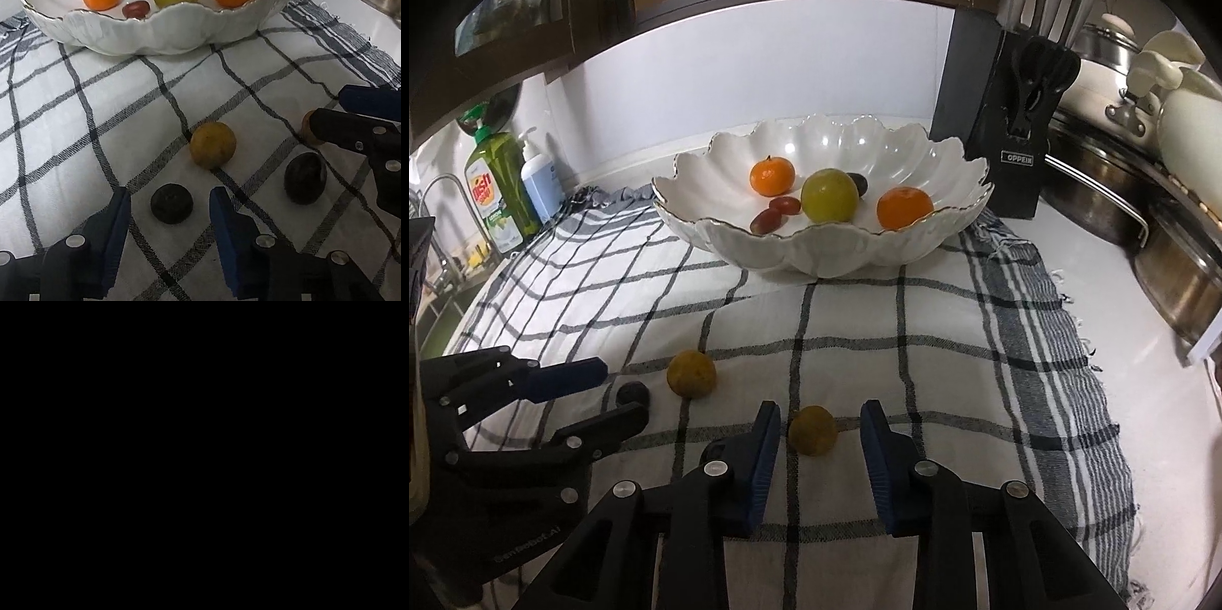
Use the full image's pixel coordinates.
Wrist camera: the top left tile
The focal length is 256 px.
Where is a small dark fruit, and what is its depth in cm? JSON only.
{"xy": [171, 203], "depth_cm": 12.6}
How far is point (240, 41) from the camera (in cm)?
22.2
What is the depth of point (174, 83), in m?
0.19
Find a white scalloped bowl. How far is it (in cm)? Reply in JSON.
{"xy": [173, 37], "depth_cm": 15.9}
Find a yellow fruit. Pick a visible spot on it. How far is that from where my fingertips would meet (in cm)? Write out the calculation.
Where the fingertips would meet: at (169, 194), depth: about 13.1 cm
Yellow fruit: at (212, 145), depth: about 13.6 cm
Forward = object depth - fingertip depth = 13.6 - 13.1 = 0.5 cm
Right of the fingertips: about 2.3 cm
Down from the fingertips: about -2.5 cm
Distance = sqrt(forward^2 + right^2 + down^2) = sqrt(0.5^2 + 2.3^2 + (-2.5)^2) = 3.4 cm
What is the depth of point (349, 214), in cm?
11.9
